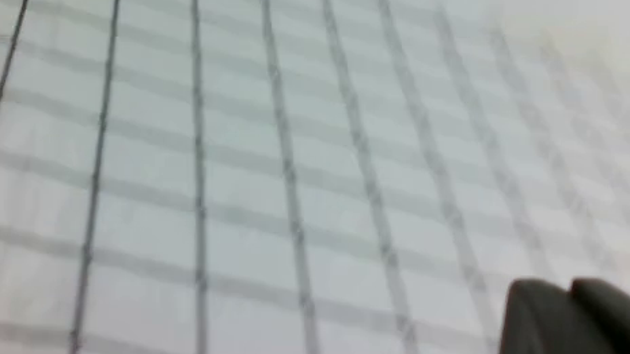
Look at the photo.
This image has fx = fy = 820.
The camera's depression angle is 36 deg.
